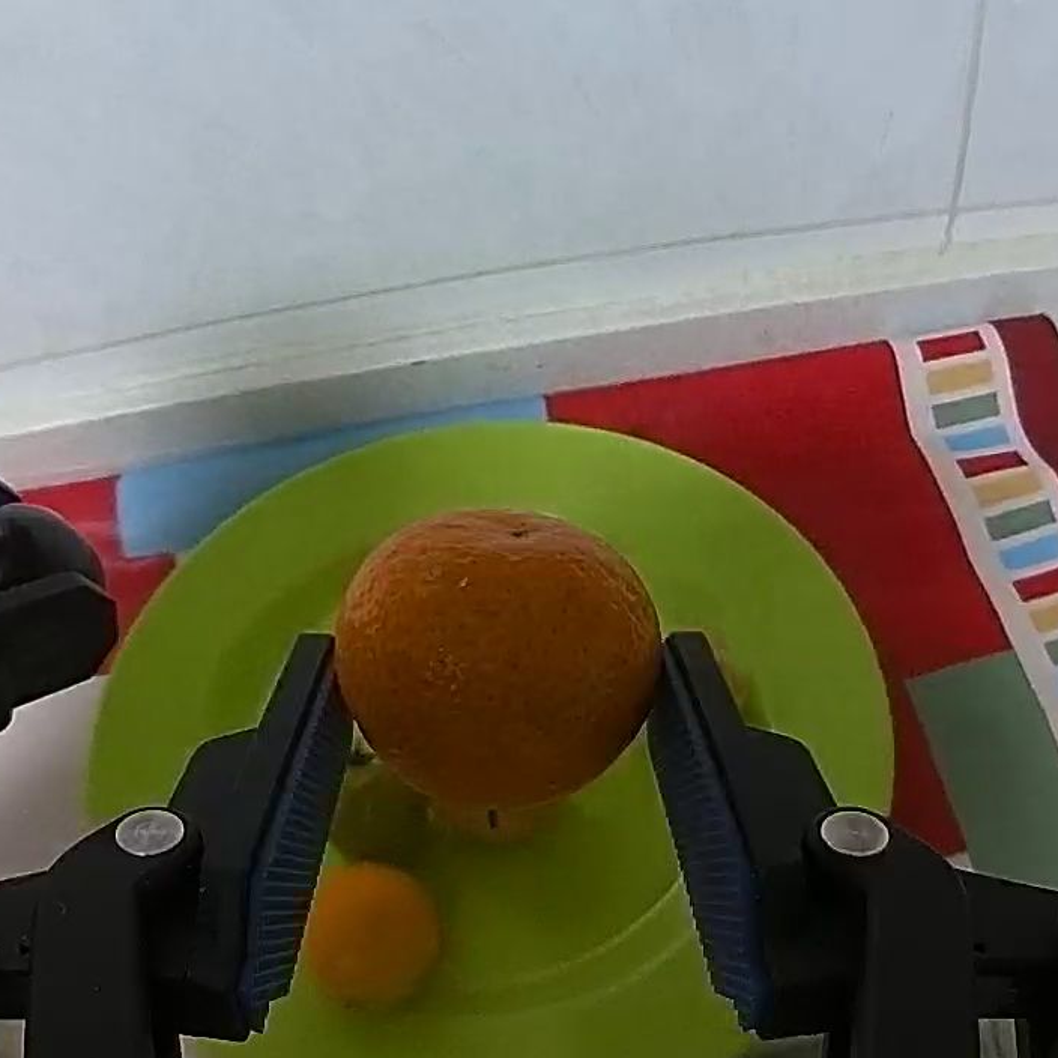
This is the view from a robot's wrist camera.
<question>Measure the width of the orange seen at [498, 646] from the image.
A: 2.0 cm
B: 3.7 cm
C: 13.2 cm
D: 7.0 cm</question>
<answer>B</answer>
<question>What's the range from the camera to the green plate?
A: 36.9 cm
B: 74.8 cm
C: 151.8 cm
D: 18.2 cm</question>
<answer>D</answer>
